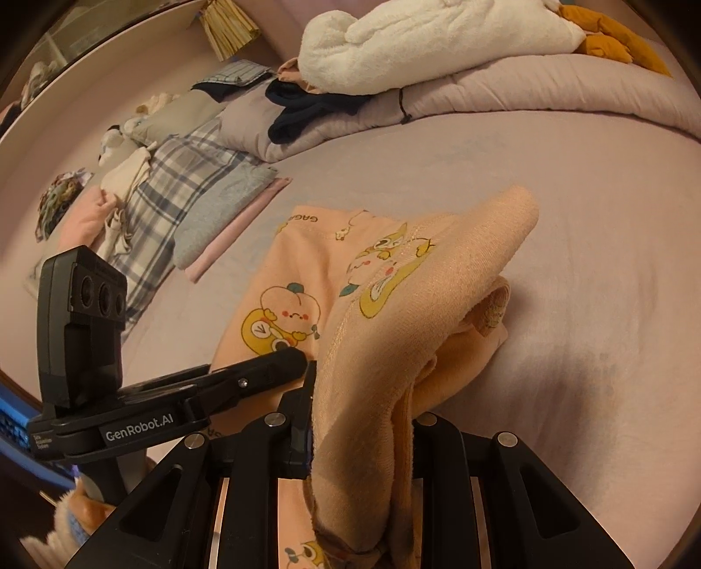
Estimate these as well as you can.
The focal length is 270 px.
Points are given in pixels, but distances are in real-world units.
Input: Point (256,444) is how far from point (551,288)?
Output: ~16.3cm
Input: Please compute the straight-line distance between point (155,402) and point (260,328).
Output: ~8.0cm
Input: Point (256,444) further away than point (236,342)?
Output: nope
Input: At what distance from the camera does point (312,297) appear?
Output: ~16.5cm
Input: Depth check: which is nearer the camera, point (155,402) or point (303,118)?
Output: point (155,402)
